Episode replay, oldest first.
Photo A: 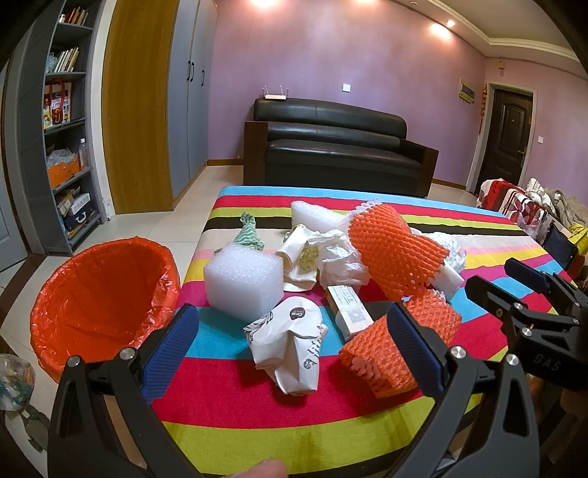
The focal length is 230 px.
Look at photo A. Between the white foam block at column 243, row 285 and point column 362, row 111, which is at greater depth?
point column 362, row 111
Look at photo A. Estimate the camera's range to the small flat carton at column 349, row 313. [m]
0.23 m
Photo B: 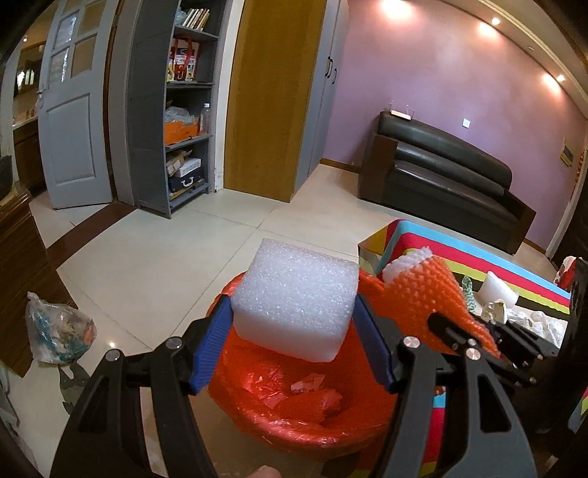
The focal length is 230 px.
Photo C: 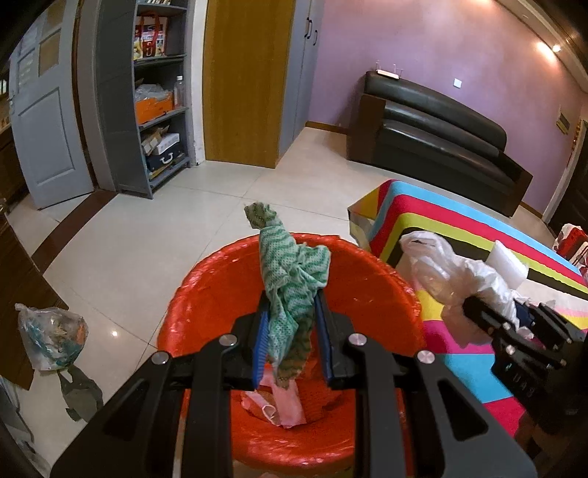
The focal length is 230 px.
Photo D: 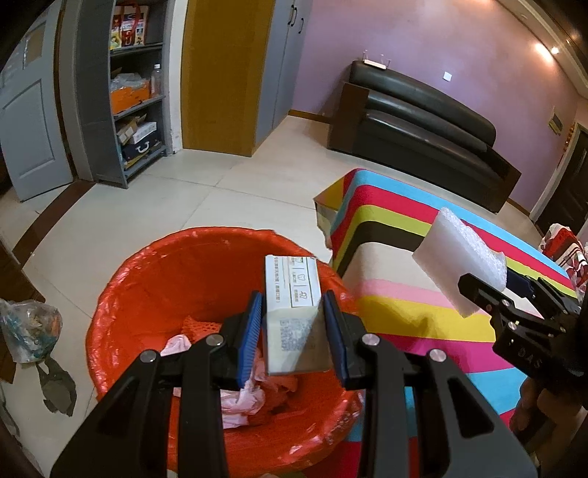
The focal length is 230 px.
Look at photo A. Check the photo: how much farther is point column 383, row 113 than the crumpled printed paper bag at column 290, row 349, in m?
2.00 m
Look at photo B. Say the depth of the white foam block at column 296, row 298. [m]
0.11 m
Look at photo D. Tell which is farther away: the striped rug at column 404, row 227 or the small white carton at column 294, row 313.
the striped rug
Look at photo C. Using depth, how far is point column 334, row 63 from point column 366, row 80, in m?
0.38 m
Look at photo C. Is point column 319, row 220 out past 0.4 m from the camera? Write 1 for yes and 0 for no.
1
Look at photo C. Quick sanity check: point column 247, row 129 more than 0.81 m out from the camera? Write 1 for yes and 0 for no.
1
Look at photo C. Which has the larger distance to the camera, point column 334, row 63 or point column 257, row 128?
point column 334, row 63
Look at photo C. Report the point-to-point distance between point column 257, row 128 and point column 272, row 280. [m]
1.31 m
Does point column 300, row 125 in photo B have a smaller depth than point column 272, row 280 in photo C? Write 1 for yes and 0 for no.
0
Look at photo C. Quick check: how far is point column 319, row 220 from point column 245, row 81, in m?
0.89 m
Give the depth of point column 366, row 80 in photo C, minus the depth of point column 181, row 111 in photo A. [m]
0.38 m
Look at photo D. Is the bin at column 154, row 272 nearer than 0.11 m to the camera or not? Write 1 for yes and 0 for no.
0
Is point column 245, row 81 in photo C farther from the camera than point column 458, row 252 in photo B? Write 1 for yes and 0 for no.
1
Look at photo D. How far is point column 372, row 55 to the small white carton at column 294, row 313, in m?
2.40 m
